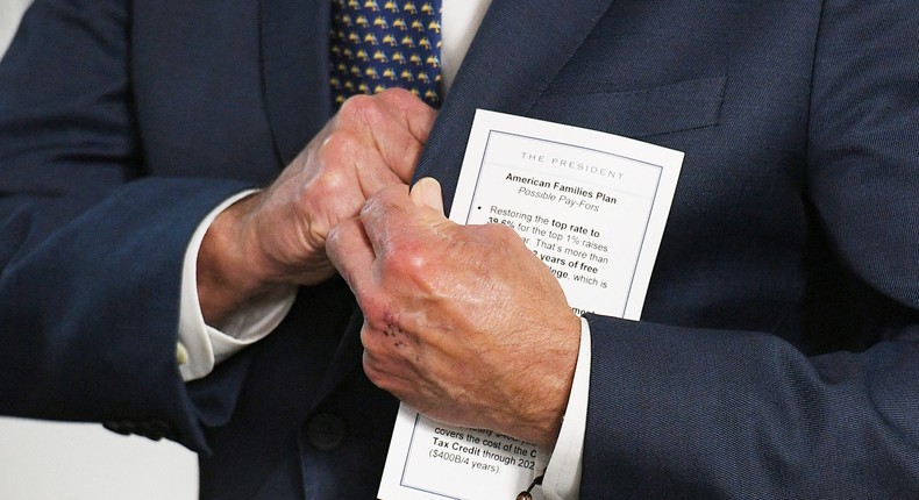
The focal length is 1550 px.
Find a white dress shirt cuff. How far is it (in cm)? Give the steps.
Pixel: (239, 323)
Edge pixels: (206, 375), (239, 193)
Apparent size = √((239 − 206)² + (375 − 193)²) = 185 px
Actual size ≈ 10.2 cm
Depth = focal length × actual size / apparent size = 1550 × 10.2 / 185 = 85.5 cm
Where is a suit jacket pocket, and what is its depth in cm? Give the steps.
Pixel: (636, 108)
Edge pixels: (527, 113), (720, 104)
Apparent size = √((720 − 527)² + (113 − 104)²) = 193 px
Actual size ≈ 9.7 cm
Depth = focal length × actual size / apparent size = 1550 × 9.7 / 193 = 77.9 cm
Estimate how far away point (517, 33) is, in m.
0.794
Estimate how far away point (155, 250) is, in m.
0.837
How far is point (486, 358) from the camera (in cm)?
72.3
